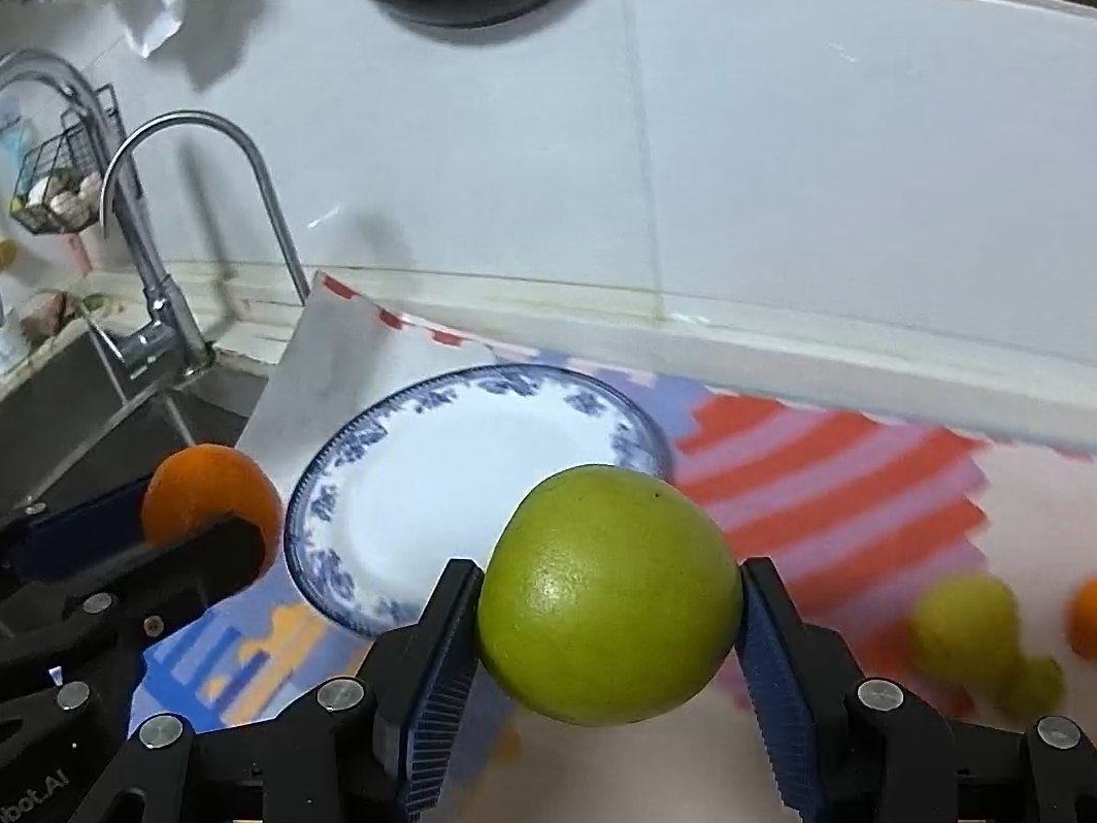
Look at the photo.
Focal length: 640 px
Input: When the plate at (435, 488) is moved over to the green apple, does it end up farther from the camera or closer to it?
Output: Closer.
Input: Given a 20 millimetres finger opening, is the green apple too wide?
Output: Yes.
Input: Could you check if the green apple is to the left or right of the plate at (435, 488) in this image?
Output: Right.
Input: Toward the orange at (208, 503): must the green apple shift left or right in the frame?
Output: Left.
Input: In this wrist-camera image, is the orange at (208, 503) closer to the camera than the plate at (435, 488) or farther from it?
Output: Closer.
